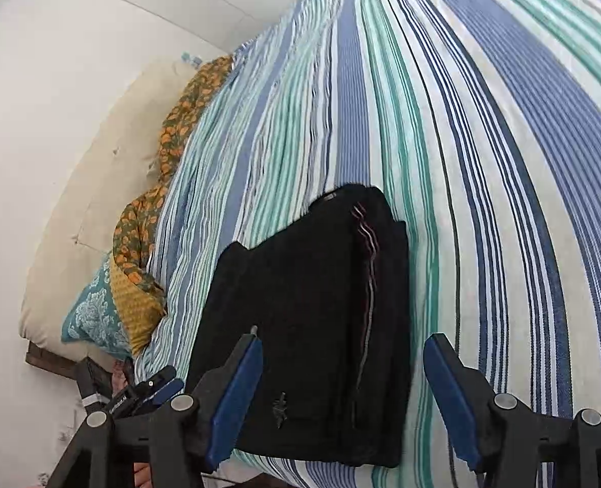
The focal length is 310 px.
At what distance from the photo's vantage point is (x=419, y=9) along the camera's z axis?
0.307 m

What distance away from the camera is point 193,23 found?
6.358 ft

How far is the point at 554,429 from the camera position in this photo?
0.052m

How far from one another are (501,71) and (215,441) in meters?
0.288

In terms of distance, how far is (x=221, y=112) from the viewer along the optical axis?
1086mm

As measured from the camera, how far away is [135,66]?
1.587 m

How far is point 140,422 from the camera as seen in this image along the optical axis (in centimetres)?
7.2

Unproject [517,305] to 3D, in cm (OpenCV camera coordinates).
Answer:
(10.4, 2.9, 12.2)

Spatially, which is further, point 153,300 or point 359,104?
point 153,300

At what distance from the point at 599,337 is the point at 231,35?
2.692 m

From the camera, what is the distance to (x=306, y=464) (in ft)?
0.618

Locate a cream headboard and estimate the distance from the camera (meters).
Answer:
[97, 214], 1.078 meters

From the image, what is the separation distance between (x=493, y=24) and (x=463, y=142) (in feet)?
0.495

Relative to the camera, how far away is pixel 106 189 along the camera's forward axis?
3.697 ft

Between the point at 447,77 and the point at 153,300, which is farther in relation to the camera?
the point at 153,300

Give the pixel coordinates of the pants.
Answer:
[316, 326]

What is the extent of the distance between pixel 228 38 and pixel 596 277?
105.67 inches

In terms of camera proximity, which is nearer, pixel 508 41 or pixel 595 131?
pixel 595 131

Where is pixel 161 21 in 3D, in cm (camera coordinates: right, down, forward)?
(-116.8, -176.8, 185.2)
